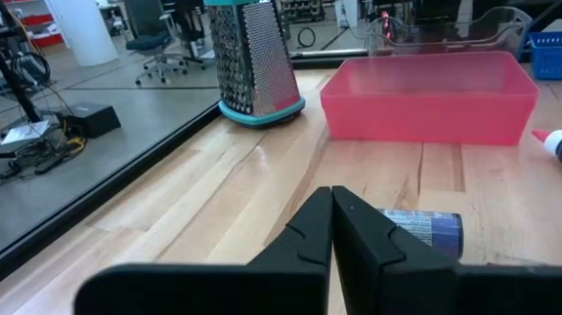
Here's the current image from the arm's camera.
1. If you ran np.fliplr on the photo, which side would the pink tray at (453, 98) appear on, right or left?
left
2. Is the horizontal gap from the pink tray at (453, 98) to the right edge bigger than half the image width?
no
